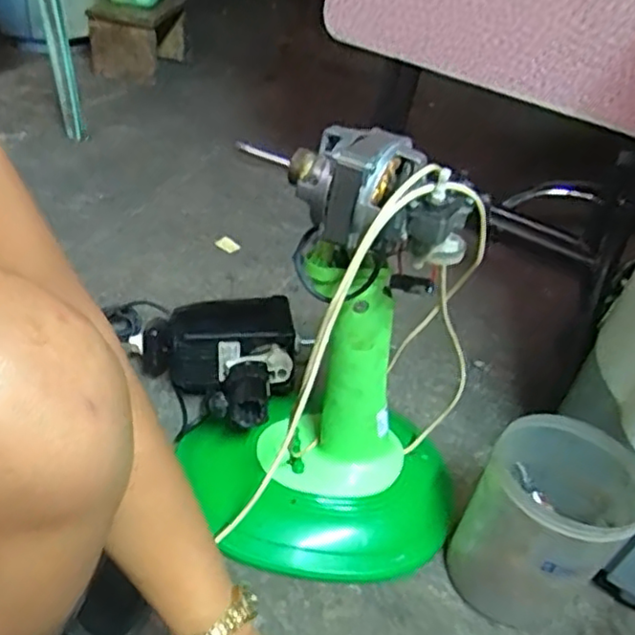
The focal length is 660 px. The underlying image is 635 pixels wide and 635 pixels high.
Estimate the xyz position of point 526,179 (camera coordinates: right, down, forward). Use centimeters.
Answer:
(42.3, -27.6, 150.0)

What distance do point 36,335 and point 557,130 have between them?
51.66 inches

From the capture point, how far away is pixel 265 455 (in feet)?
2.446

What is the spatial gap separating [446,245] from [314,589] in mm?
373

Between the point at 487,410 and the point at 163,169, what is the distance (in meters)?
0.823

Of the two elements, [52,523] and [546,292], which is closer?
[52,523]

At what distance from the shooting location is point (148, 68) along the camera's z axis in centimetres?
165.0

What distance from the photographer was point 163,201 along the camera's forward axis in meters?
1.277

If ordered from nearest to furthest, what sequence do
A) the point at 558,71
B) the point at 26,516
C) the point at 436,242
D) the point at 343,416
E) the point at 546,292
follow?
the point at 26,516 → the point at 436,242 → the point at 343,416 → the point at 558,71 → the point at 546,292

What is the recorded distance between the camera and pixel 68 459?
212 millimetres

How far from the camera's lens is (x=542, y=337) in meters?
1.119

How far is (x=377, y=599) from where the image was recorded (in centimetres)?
67.5

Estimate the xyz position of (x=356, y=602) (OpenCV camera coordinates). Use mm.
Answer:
(39, 301, 667)

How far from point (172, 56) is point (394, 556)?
5.186ft

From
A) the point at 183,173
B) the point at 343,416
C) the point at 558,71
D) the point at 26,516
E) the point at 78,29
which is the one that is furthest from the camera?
the point at 78,29

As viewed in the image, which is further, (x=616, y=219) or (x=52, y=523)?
(x=616, y=219)

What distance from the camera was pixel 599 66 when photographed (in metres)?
0.856

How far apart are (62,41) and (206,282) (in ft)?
1.907

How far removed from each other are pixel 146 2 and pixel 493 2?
1078 millimetres

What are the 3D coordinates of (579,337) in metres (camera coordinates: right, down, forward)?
(0.394, 0.039, 1.082)

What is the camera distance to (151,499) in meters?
0.368

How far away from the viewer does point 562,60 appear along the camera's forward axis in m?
0.877

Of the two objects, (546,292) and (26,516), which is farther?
(546,292)
